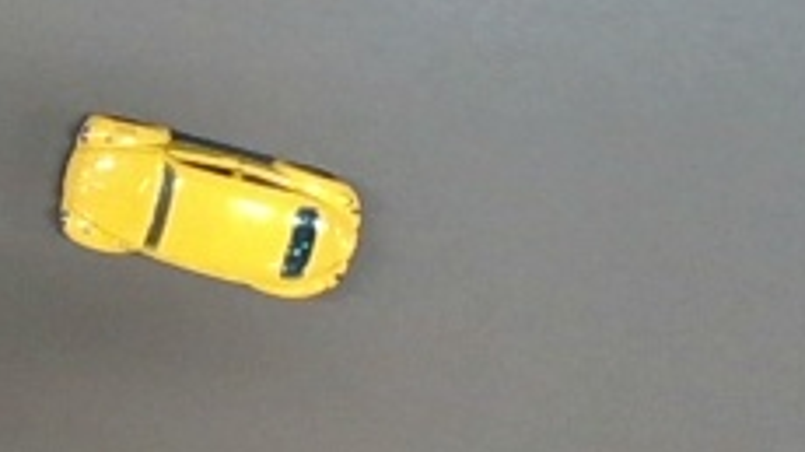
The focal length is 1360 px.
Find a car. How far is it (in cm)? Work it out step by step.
Position in the image: (152, 190)
Opposite edges: (65, 171), (356, 246)
Apparent size = √((356 − 65)² + (246 − 171)²) = 301 px
Actual size ≈ 10.3 cm
Distance from the camera = focal length × actual size / apparent size = 1360 × 10.3 / 301 = 46.5 cm
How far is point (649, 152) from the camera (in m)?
0.489
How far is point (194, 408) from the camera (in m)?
0.506
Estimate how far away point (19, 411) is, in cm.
50.8
